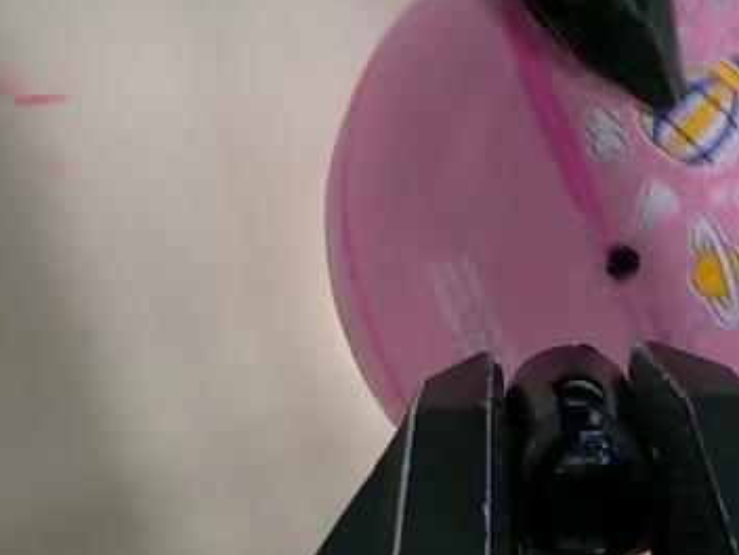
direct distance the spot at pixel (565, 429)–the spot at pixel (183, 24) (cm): 25.4
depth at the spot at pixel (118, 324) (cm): 26.0
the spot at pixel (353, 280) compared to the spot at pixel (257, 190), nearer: spot at pixel (353, 280)
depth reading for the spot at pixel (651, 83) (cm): 13.3
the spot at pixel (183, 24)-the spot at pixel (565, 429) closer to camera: spot at pixel (565, 429)
